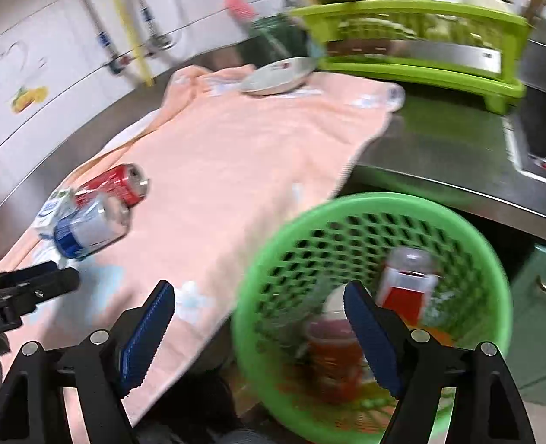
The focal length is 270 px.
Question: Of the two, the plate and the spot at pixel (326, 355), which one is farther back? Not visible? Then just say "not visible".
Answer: The plate is farther.

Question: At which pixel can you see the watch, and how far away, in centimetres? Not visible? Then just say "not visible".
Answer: not visible

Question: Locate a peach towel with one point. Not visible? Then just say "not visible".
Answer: (239, 162)

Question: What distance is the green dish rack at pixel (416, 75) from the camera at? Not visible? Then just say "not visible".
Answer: 34 centimeters or so.

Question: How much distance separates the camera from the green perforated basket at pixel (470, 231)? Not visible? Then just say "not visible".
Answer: Approximately 23 centimeters.

